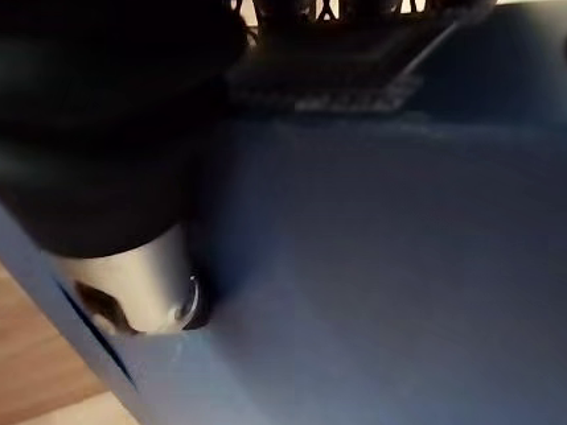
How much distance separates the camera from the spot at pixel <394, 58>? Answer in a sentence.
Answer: It's about 65 mm away.
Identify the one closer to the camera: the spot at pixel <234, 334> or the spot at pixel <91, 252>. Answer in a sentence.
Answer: The spot at pixel <91, 252> is the nearer one.
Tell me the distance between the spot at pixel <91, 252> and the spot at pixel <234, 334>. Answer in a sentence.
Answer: They're about 45 mm apart.
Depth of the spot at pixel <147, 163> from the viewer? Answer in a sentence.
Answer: Its depth is about 61 mm.
